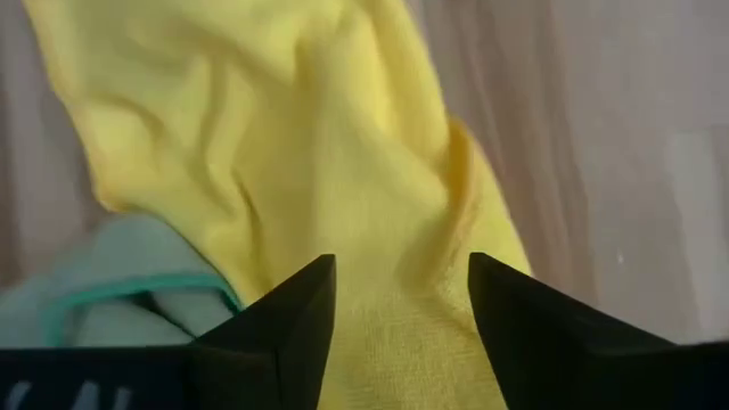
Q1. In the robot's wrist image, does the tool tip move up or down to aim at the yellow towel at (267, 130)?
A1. Up.

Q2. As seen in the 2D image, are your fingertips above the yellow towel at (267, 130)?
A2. No.

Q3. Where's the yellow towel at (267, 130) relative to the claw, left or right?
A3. Left.

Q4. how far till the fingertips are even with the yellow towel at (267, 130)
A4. 7.5 centimeters.

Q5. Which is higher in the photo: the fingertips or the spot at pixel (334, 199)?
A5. The spot at pixel (334, 199).

